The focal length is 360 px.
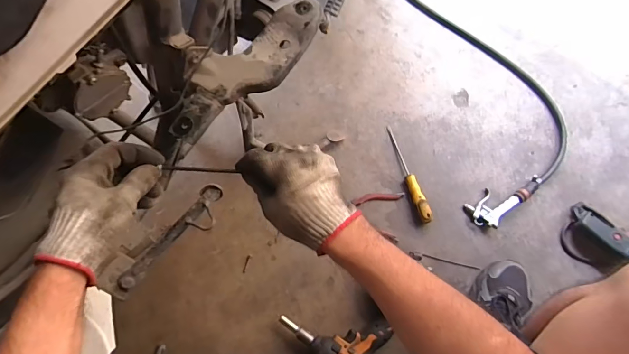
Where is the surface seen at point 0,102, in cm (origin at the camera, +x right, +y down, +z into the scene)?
(-24.9, -6.0, 29.9)

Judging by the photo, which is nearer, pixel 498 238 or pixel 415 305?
pixel 415 305

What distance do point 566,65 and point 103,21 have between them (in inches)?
43.19

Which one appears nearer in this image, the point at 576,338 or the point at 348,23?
the point at 576,338

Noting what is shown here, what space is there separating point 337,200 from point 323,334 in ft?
1.635

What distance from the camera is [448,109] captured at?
915 mm

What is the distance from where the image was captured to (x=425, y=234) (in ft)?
2.689

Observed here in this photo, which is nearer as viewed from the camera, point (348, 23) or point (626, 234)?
point (626, 234)

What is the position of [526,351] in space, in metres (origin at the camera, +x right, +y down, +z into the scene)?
(0.209, 0.172, 0.348)

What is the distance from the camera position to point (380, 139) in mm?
887

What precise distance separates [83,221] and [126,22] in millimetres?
293

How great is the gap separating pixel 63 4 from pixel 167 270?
657 mm

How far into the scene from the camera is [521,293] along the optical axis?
718mm

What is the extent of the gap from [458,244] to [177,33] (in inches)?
27.78

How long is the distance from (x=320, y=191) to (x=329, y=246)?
5.6 cm

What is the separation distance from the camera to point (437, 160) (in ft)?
2.843

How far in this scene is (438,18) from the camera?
1.035 meters

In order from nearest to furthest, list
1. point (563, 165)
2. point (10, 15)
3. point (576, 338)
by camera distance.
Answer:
point (10, 15) → point (576, 338) → point (563, 165)

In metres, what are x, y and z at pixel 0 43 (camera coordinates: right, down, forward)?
(-0.217, -0.093, 0.260)

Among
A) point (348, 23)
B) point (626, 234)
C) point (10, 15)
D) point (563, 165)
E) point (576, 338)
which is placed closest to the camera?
point (10, 15)

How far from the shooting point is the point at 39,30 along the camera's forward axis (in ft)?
0.913

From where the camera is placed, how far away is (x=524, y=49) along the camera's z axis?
0.947 meters

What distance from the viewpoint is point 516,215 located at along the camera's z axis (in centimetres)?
82.6
